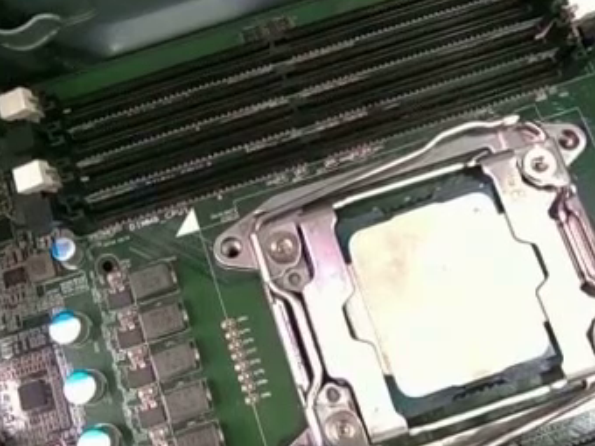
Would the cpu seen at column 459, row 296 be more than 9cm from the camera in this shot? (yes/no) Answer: Yes
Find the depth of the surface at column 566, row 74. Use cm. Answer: Somewhere near 18.7cm.
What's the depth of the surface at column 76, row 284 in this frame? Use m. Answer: Looks like 0.178m.
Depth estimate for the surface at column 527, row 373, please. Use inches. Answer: Maybe 6.7in.
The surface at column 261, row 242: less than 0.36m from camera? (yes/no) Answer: Yes
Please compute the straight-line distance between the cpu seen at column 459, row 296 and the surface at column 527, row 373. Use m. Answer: That's roughly 0.024m.
